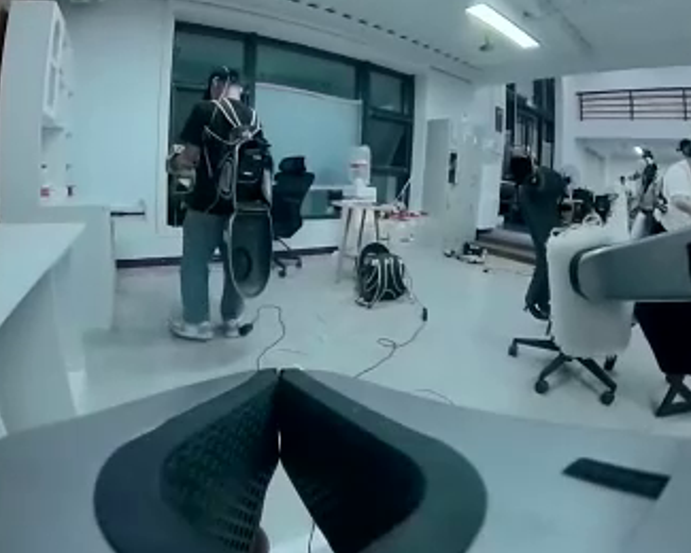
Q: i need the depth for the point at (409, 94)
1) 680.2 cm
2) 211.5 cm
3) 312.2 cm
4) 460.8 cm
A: 4)
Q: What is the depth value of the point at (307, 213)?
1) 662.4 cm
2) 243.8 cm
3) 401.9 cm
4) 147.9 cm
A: 3)
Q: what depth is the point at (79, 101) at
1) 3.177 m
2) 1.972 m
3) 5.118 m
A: 2)
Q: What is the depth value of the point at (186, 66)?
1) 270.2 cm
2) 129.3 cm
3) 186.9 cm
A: 1)
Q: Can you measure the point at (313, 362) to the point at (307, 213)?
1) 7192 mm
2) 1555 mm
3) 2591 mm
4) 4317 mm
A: 3)
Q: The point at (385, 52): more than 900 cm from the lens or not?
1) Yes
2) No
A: 2)
